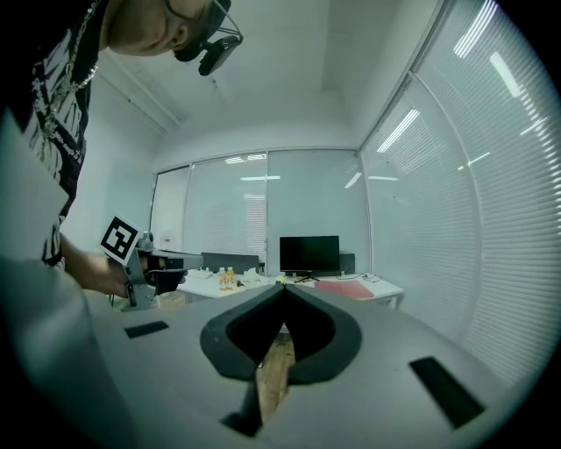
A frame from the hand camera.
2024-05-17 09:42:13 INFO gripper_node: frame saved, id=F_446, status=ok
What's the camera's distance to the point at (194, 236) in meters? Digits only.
1.68
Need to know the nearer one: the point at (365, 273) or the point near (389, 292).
point near (389, 292)
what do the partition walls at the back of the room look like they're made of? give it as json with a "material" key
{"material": "glass"}
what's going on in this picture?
a fisheye view from a gripper shows a person leaning in on the left, wearing something on their head, in a white office with a desk and glass partitions.
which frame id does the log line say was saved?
the saved frame id is F_446.
